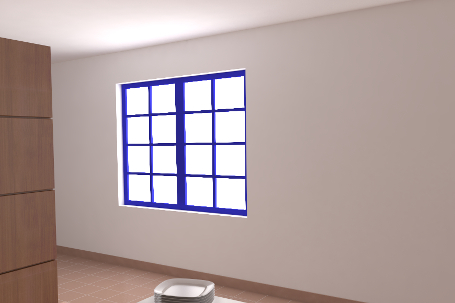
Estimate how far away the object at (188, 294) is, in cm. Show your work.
Edge pixels: (154, 295), (214, 291)
Real span ≈ 24.3 cm
Span in pixels = √((214 - 154)² + (295 - 291)²) = 60 px
Focal length ≈ 460 px
Distance = focal length · real span / span in pixels = 460 · 24.3 / 60 = 186.3 cm
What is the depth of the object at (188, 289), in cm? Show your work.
Edge pixels: (156, 286), (213, 289)
Real span ≈ 22.8 cm
Span in pixels = √((213 - 156)² + (289 - 286)²) = 57 px
Distance = focal length · real span / span in pixels = 460 · 22.8 / 57 = 184.0 cm
